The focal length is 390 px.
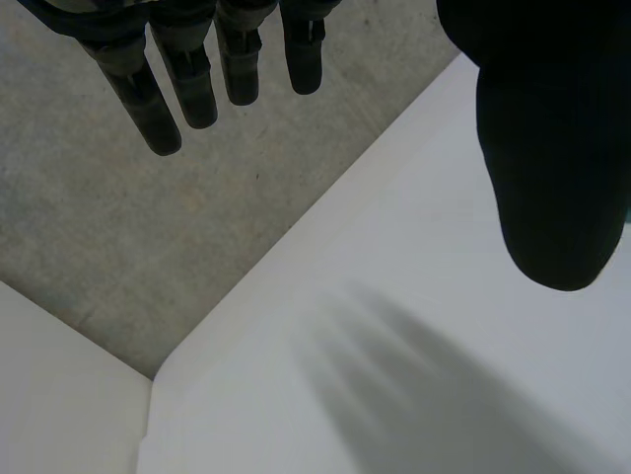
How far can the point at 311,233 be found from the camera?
565 mm

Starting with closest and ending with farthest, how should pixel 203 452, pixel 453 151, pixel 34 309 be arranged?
1. pixel 203 452
2. pixel 453 151
3. pixel 34 309

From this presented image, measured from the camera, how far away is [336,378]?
30.5cm

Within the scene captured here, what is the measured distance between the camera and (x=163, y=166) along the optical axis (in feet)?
1.89

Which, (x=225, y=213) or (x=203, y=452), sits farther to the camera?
(x=225, y=213)

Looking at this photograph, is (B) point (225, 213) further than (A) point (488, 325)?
Yes

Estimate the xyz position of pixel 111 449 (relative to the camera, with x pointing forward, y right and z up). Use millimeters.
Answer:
(436, -233, -238)

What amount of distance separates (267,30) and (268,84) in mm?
79

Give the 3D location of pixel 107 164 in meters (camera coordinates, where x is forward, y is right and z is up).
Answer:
(0.552, -0.300, 0.109)

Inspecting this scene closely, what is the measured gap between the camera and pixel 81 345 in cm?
55.5

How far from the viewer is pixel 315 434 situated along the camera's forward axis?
279 mm

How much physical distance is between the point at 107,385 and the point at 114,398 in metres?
0.02

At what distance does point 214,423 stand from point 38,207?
0.40 metres

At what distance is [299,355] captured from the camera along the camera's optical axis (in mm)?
361

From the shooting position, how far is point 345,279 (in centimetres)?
39.8

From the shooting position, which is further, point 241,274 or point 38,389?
point 241,274

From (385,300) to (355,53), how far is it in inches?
18.78

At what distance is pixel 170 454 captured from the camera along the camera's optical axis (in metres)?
0.39

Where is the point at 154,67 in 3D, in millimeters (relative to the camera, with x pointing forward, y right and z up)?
(545, -230, 245)

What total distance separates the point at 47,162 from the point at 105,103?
0.373 feet

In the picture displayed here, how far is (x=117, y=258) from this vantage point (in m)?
0.58

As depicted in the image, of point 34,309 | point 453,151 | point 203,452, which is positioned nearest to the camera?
point 203,452

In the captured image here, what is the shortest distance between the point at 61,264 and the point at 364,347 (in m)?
0.48
